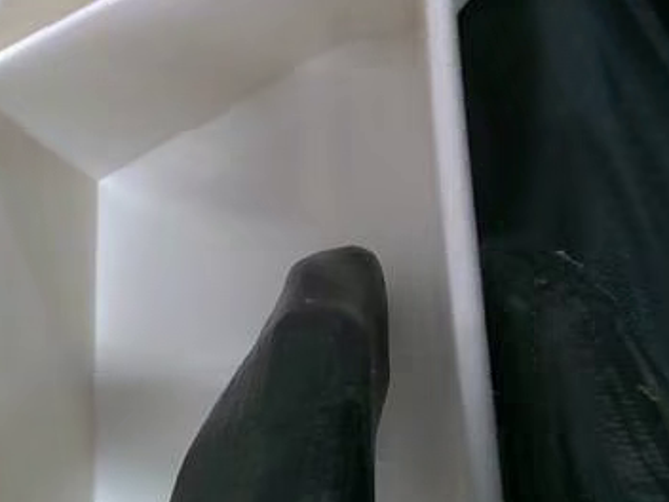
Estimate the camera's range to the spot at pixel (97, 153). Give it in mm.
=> 123 mm
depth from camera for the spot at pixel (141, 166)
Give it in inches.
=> 5.0 in
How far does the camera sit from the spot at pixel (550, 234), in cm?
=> 10.9 cm
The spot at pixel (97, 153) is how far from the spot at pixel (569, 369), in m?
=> 0.086 m
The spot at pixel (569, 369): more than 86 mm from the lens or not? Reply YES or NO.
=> NO
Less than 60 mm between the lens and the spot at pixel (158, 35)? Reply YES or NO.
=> NO
